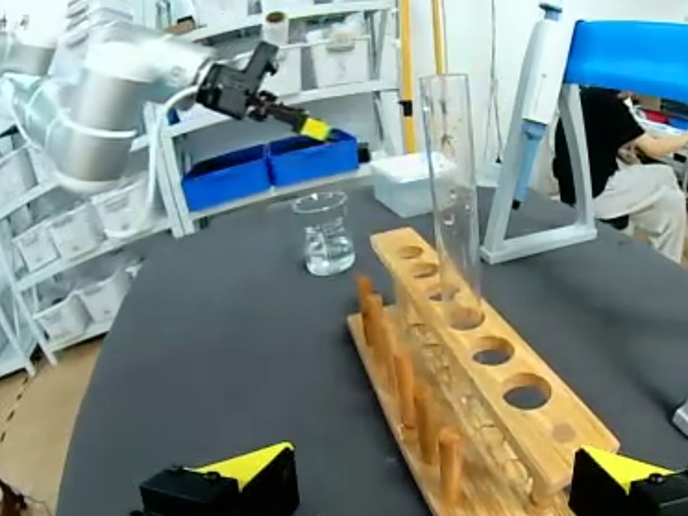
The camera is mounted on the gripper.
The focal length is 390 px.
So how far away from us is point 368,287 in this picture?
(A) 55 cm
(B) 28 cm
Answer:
(B) 28 cm
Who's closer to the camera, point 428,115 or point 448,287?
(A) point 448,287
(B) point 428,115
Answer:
(B) point 428,115
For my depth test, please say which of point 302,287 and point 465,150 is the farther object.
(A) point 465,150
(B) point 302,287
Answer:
(B) point 302,287
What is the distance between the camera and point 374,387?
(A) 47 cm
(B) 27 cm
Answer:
(B) 27 cm
